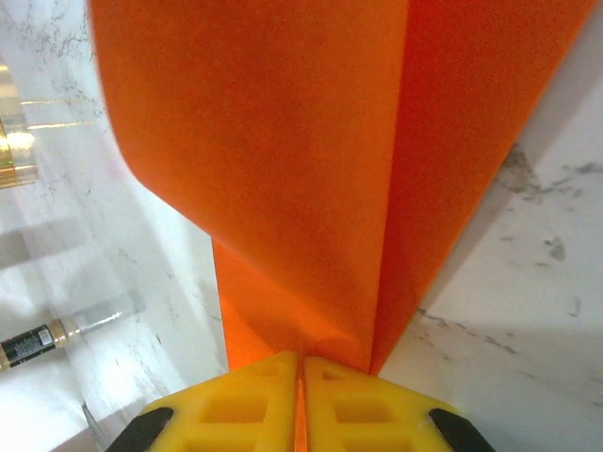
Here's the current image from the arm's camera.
**When you look at this picture and think about how far things are from the camera, which would you say is nearer, point <59, 66> or point <350, 165>?**
point <350, 165>

**When you look at this picture and think about how far things are from the camera, which would you say is nearer, point <238, 155> or point <171, 273>?**
point <238, 155>

**When you look at this picture and think about how far things are from the camera, which would you say is nearer, point <267, 16> or point <197, 324>?**
point <267, 16>

**how far between point <197, 324> and point <238, 155>**
about 80 mm

